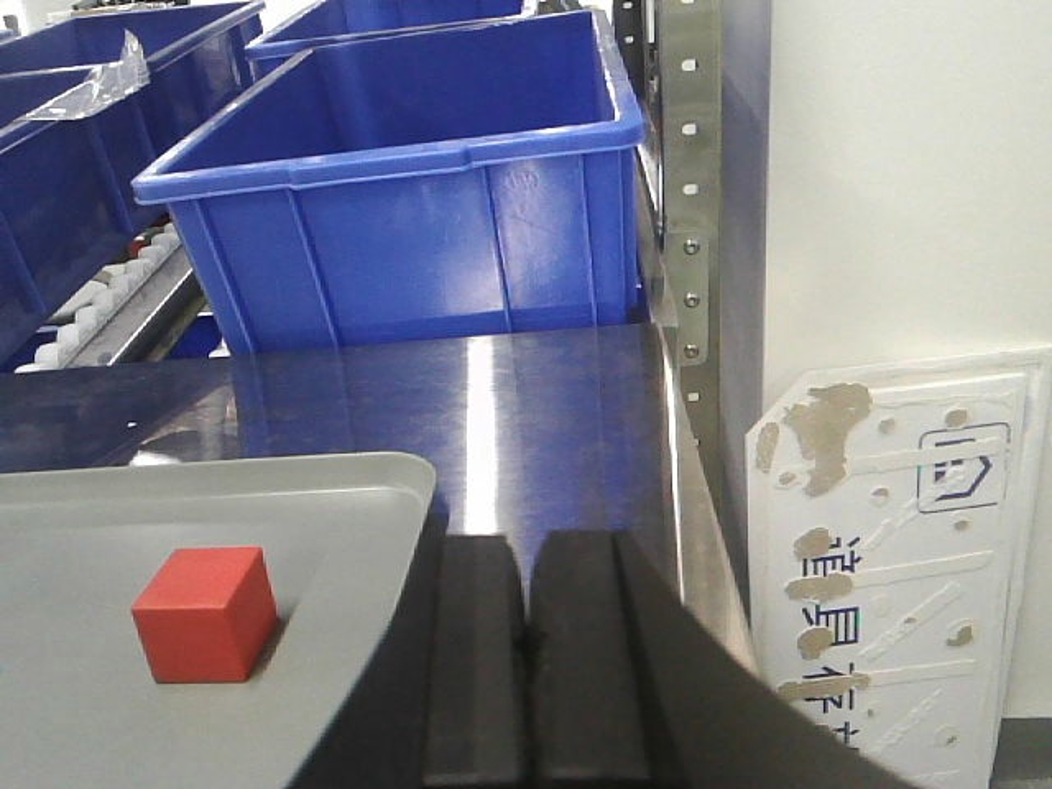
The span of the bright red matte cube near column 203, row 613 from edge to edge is 5.3 centimetres.
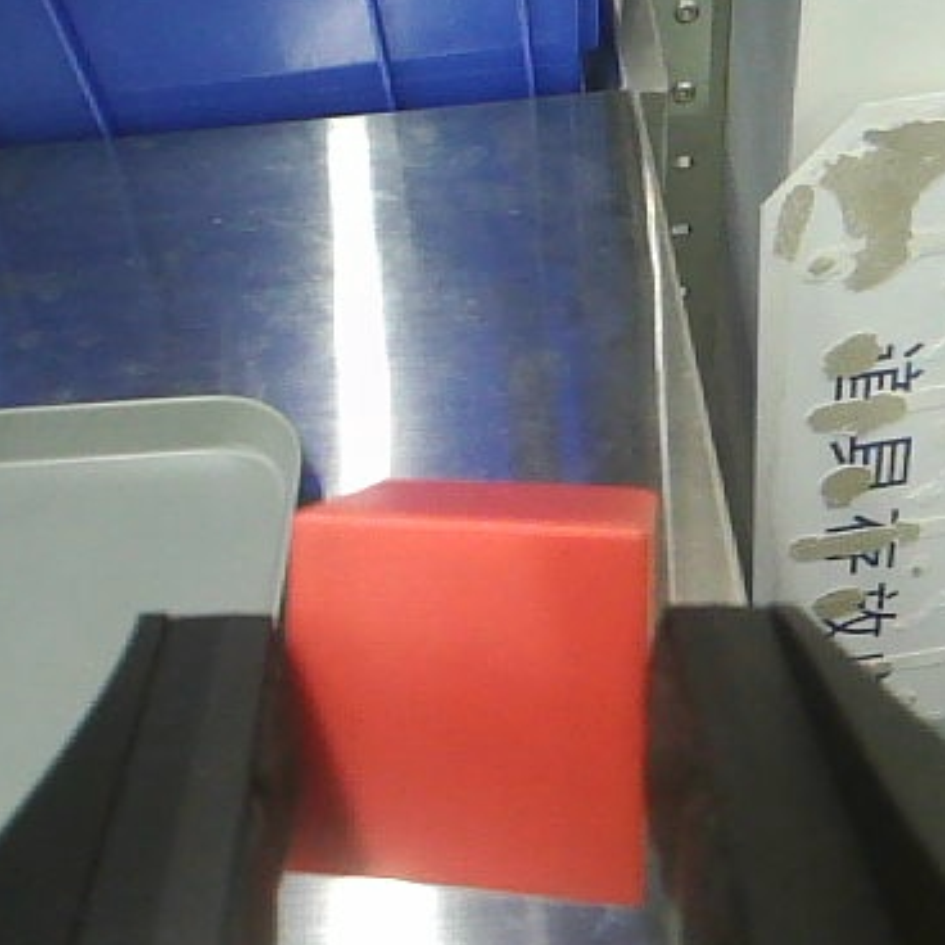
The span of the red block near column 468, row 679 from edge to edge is 3.1 centimetres.
